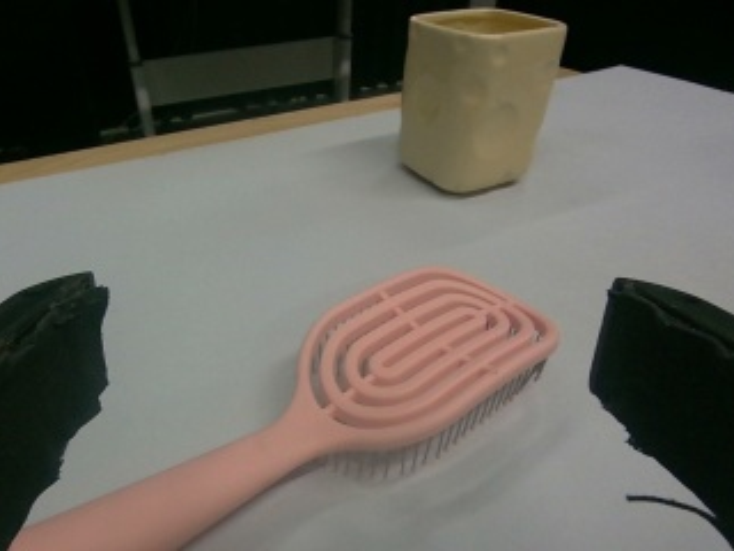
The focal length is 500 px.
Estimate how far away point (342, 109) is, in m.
0.583
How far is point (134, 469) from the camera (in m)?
0.196
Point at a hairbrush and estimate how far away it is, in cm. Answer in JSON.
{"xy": [423, 352], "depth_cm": 20.1}
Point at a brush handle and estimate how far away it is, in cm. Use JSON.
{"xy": [150, 517], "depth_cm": 15.3}
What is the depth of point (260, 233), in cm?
33.3
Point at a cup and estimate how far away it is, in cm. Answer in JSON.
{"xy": [485, 51], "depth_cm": 30.3}
